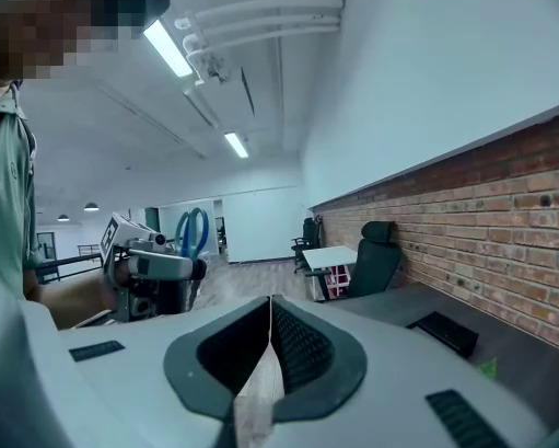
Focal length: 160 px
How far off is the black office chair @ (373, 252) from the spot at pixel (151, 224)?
Best guess: 525.0 centimeters.
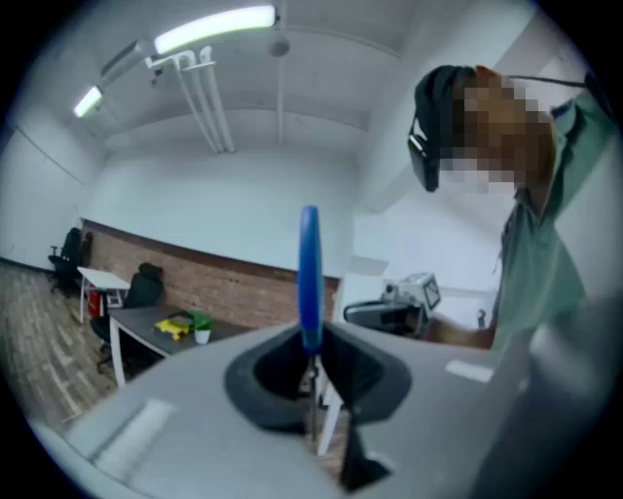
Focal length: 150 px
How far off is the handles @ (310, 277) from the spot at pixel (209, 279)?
Best guess: 162.0 centimeters.
